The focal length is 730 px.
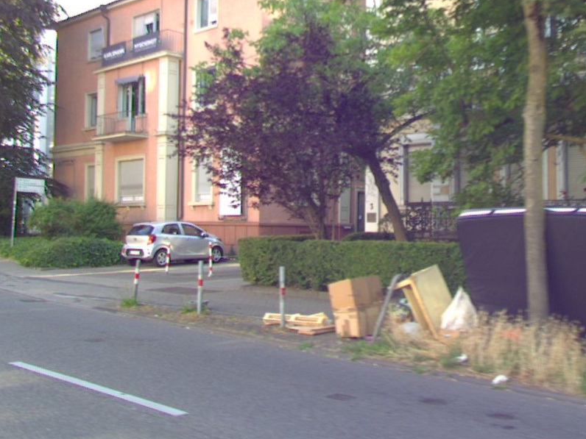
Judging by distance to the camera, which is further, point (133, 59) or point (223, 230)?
point (133, 59)

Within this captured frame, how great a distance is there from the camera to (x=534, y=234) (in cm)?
782

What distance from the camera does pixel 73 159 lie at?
37.5 m

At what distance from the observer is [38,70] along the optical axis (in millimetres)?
40549

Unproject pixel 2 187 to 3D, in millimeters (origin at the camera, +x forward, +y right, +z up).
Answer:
(34586, -13084, 1458)

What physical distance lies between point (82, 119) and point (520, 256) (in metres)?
31.9

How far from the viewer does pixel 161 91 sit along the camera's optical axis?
3085 centimetres

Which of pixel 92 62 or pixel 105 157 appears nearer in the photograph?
pixel 105 157

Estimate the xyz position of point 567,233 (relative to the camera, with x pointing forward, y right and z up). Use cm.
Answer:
(770, 297, -15)

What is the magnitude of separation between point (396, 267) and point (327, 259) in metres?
1.71

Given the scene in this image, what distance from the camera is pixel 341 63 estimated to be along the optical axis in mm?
17258

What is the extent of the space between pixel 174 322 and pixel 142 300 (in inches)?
133

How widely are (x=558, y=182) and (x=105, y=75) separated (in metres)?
22.9

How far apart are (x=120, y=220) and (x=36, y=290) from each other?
14.4m

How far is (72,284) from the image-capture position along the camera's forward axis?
20.0 m

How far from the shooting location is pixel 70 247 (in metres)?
25.0

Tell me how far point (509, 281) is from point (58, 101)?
34.3 metres

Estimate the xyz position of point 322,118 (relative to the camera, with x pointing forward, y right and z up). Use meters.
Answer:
(15.55, 0.66, 2.10)

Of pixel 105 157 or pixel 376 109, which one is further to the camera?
pixel 105 157

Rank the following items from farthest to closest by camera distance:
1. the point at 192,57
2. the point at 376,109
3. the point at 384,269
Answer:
the point at 192,57
the point at 376,109
the point at 384,269

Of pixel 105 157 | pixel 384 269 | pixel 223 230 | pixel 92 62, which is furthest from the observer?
pixel 92 62

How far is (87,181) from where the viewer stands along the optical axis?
36721mm

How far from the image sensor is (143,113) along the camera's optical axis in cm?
3349
